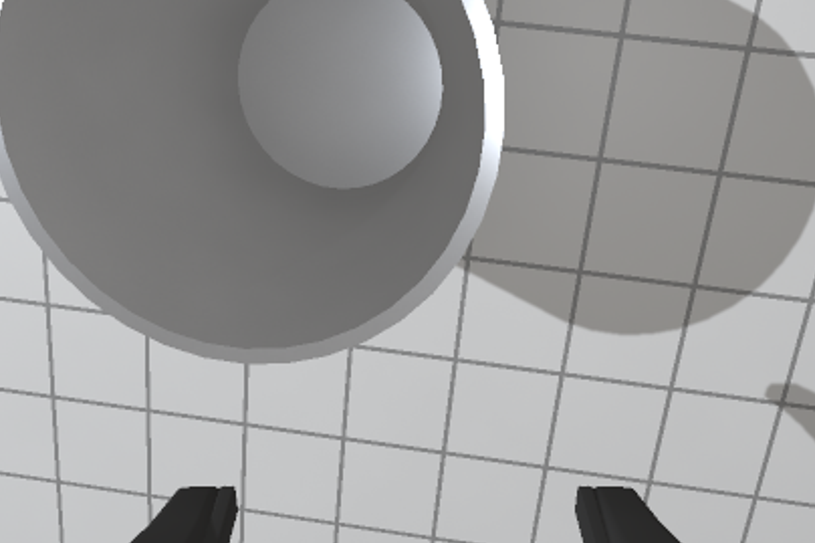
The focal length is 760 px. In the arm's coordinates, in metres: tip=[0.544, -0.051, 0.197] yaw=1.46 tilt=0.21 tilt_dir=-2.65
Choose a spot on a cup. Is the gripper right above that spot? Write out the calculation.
Cup: at (241, 85)
Where the gripper would land: (457, 254)
Gap right in the image ≈ -0.061 m
Gap up in the image ≈ 0.047 m
Image right, in the arm's axes = (cos(yaw), sin(yaw)) = (cos(1.46), sin(1.46)) = (0.111, 0.994)
Image up, in the arm's axes = (-sin(yaw), cos(yaw)) = (-0.994, 0.111)
Move = gap right × image right + gap up × image up = -0.061 × (0.111, 0.994) + 0.047 × (-0.994, 0.111) = (-0.053, -0.055) m
New position = tip + move = (0.544, -0.051) + (-0.053, -0.055) = (0.491, -0.106) m
Length of the move = √((-0.053)² + (-0.055)²) = 0.076 m
Lined up (within 0.02 m)? 0.076 ≥ 0.02, so no
